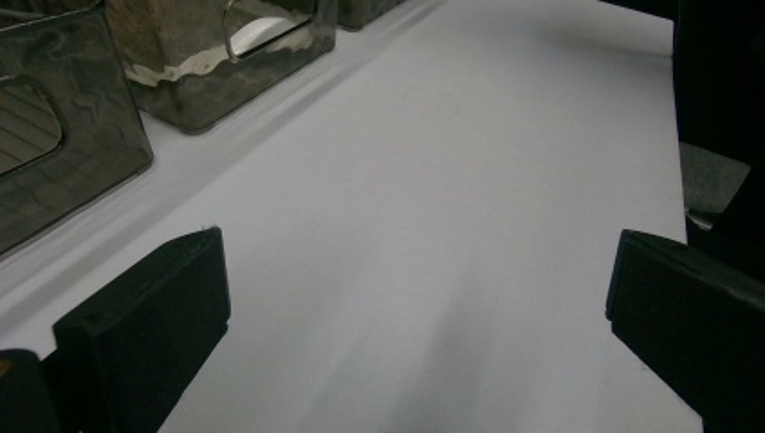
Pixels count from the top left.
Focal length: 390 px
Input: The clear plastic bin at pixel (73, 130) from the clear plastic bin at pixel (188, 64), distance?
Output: roughly 6.1 cm
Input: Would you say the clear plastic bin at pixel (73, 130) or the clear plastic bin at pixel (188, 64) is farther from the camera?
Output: the clear plastic bin at pixel (188, 64)
